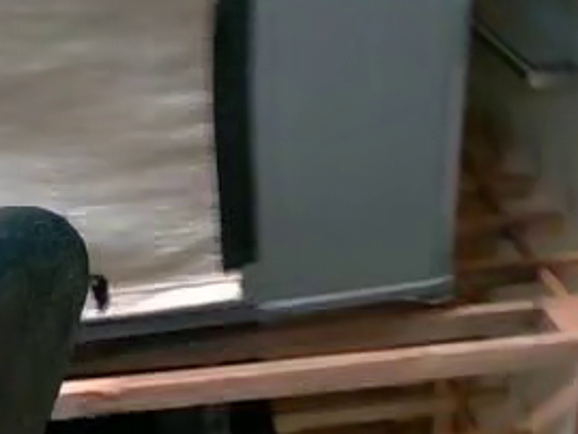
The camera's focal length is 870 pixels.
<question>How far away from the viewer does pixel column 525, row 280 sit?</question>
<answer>~411 millimeters.</answer>
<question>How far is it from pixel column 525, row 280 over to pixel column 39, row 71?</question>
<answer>~242 millimeters.</answer>
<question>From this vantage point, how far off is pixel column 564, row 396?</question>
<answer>~428 millimeters.</answer>
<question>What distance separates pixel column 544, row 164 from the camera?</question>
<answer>~463 millimeters.</answer>
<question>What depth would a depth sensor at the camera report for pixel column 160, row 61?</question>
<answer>~295 millimeters.</answer>
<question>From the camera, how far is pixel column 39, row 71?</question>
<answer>~292 millimeters.</answer>
